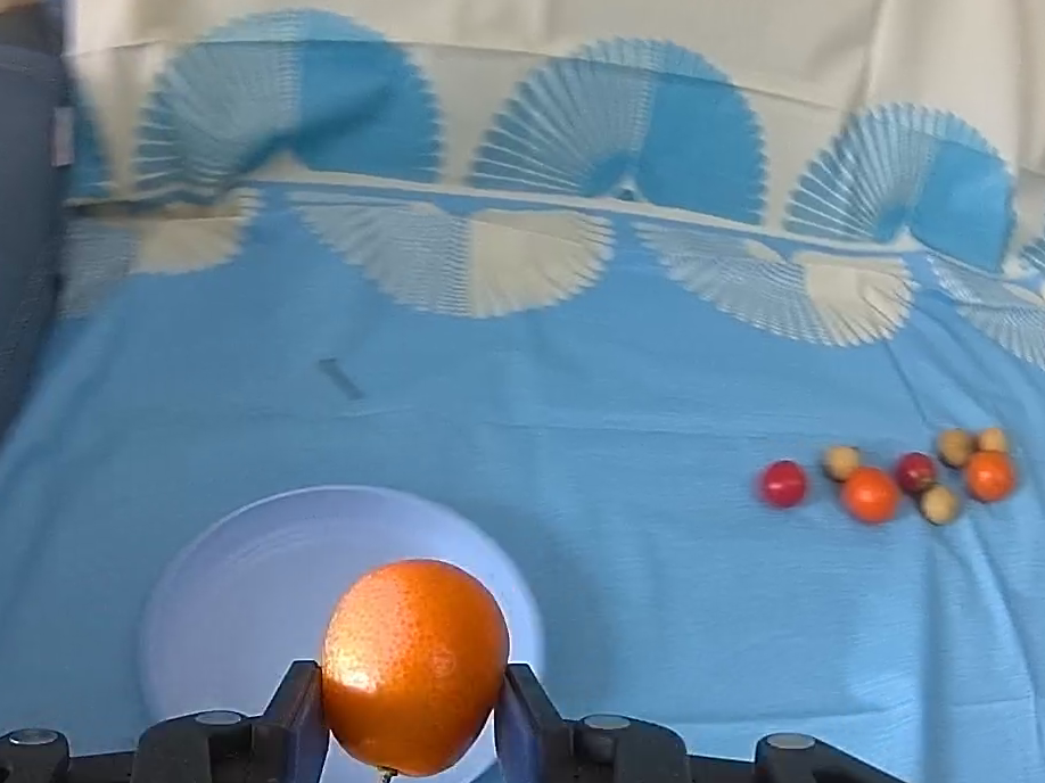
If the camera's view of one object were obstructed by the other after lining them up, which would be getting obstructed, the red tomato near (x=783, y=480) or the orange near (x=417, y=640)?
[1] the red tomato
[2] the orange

[1] the red tomato

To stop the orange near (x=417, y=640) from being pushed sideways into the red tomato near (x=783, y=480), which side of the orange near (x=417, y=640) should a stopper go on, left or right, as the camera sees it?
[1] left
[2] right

[2] right

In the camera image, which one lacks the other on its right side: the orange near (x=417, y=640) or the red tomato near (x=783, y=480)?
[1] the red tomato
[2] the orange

[1] the red tomato

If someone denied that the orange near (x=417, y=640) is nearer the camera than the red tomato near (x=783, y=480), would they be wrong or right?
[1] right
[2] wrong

[2] wrong

